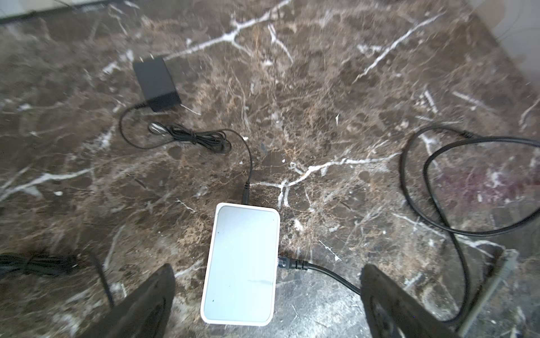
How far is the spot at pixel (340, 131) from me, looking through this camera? The camera is 26.9 cm from the spot at pixel (340, 131).
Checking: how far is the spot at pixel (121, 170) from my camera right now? Depth: 21.5 cm.
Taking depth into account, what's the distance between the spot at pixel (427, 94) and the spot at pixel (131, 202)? About 45.1 cm, straight-line.
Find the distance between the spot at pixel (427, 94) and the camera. Roughly 31.0 cm.
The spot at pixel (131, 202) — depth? Depth: 20.8 cm.
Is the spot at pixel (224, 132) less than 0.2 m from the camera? nope
